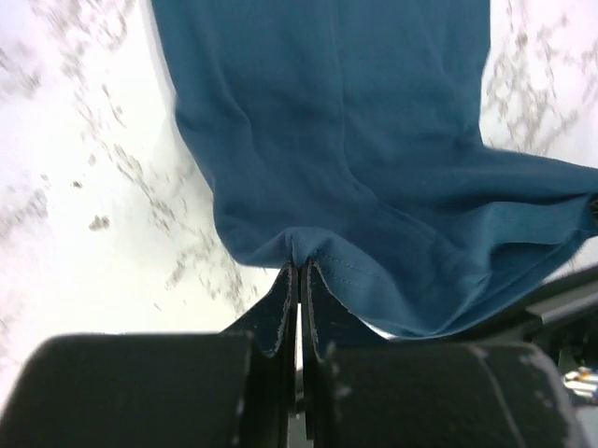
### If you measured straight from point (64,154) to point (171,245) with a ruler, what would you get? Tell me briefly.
I get 7.6 cm.

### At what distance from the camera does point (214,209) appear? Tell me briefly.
Approximately 22.1 cm.

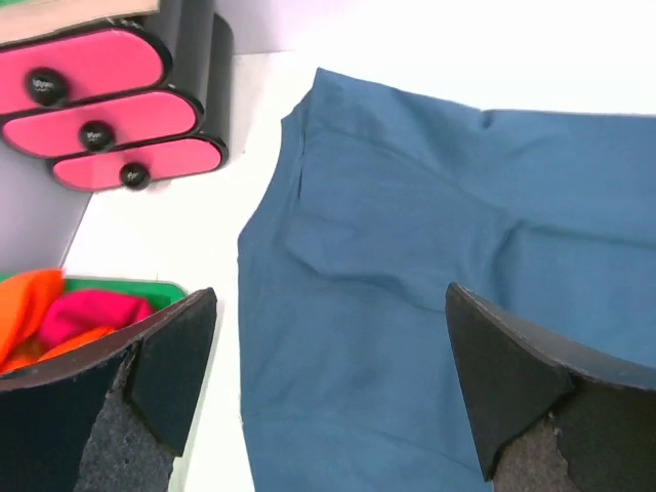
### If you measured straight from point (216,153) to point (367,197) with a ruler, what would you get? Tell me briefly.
I get 16.4 cm.

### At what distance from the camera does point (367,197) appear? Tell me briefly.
Approximately 38.7 cm.

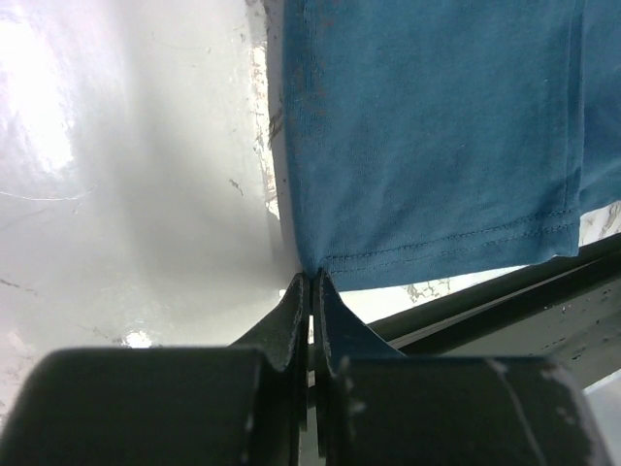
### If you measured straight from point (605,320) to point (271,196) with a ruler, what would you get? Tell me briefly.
I get 28.9 cm.

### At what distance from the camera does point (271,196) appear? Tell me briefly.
Approximately 13.1 cm.

